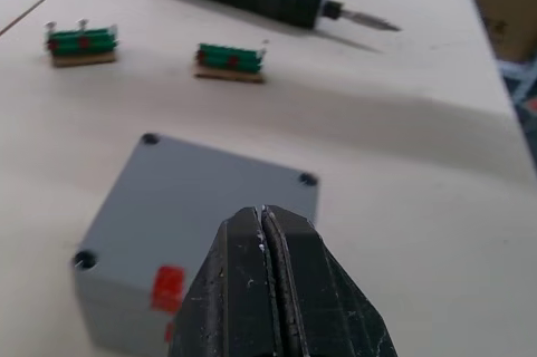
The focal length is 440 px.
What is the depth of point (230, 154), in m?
0.182
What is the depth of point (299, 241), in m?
0.074
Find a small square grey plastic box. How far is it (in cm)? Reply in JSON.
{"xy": [136, 261], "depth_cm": 13.9}
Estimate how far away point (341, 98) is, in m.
0.318
